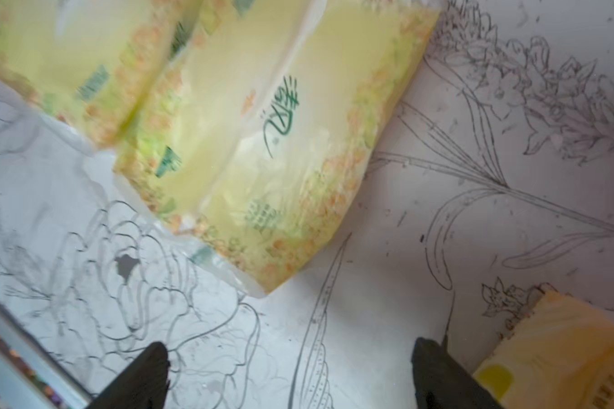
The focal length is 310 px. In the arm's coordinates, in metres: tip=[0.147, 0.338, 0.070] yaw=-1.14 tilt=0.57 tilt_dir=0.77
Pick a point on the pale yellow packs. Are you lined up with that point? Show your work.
Pale yellow packs: at (278, 117)
Where the gripper would land: (318, 301)
Offset right in the image: about -0.012 m
Offset up in the image: about 0.078 m
Image right, in the arm's axes = (cos(yaw), sin(yaw)) = (cos(-1.14), sin(-1.14)) = (0.418, -0.909)
Image up, in the arm's axes = (-sin(yaw), cos(yaw)) = (0.909, 0.418)
Move = offset right * image right + offset up * image up = -0.012 * (0.418, -0.909) + 0.078 * (0.909, 0.418) = (0.066, 0.044) m
Goal = tip + move = (0.147, 0.338) + (0.066, 0.044) = (0.213, 0.382) m
Distance to move = sqrt(0.066^2 + 0.044^2) = 0.079 m
Lined up (within 0.02 m)? 0.079 >= 0.02, so no
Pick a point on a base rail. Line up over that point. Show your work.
Base rail: at (4, 371)
Where the gripper would land: (318, 301)
Offset right in the image: about -0.201 m
Offset up in the image: about -0.055 m
Image right, in the arm's axes = (cos(yaw), sin(yaw)) = (cos(-1.14), sin(-1.14)) = (0.418, -0.909)
Image up, in the arm's axes = (-sin(yaw), cos(yaw)) = (0.909, 0.418)
Move = offset right * image right + offset up * image up = -0.201 * (0.418, -0.909) + (-0.055) * (0.909, 0.418) = (-0.134, 0.160) m
Goal = tip + move = (0.147, 0.338) + (-0.134, 0.160) = (0.013, 0.498) m
Distance to move = sqrt((-0.134)^2 + 0.160^2) = 0.209 m
Lined up already (within 0.02 m)? 0.209 >= 0.02, so no
